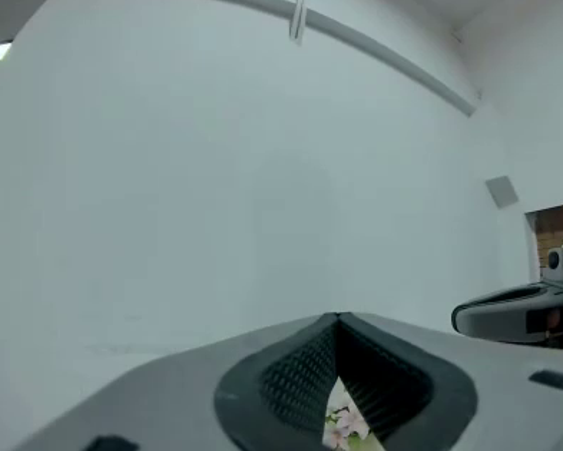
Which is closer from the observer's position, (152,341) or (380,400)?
(380,400)

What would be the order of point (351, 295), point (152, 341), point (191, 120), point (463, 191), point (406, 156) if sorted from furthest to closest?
point (463, 191), point (406, 156), point (351, 295), point (191, 120), point (152, 341)

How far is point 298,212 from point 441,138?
0.89 meters

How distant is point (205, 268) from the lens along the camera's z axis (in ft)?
1.59

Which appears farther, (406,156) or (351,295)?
(406,156)

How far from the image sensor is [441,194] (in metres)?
0.77

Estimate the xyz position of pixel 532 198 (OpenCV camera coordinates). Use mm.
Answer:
(1458, -135, 742)

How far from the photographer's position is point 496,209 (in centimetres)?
95.1

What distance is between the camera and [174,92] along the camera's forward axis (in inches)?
19.90

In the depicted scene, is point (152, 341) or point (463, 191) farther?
point (463, 191)

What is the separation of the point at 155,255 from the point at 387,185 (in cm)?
70.1

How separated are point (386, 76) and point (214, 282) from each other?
1.04 metres

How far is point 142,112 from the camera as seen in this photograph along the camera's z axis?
479 mm

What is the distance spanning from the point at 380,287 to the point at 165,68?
35.35 inches

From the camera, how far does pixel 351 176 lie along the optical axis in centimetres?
63.1

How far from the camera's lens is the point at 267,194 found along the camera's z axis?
0.55m

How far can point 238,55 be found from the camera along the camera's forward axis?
22.40 inches

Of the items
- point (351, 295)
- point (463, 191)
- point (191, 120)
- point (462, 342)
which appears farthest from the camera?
point (463, 191)

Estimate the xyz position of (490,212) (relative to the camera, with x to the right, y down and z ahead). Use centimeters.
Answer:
(123.0, -5.7, 91.3)

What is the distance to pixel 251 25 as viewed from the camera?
59.4 cm

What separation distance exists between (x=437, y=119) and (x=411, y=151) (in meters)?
0.38

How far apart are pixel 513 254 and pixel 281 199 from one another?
4.690ft

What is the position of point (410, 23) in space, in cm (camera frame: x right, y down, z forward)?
(72.8, -126.4, 85.1)
